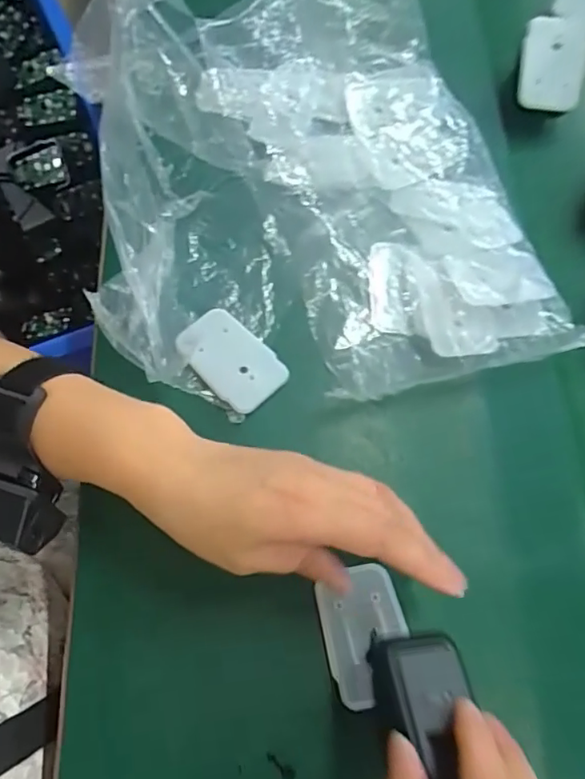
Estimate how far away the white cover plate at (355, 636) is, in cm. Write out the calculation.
Opposite edges: (347, 573), (375, 703)
Real span ≈ 7.2 cm
Apparent span = sqrt((375 - 347)^2 + (703 - 573)^2) = 133 px
Focal length ≈ 550 px
Distance = focal length * real span / apparent span = 550 * 7.2 / 133 = 29.8 cm
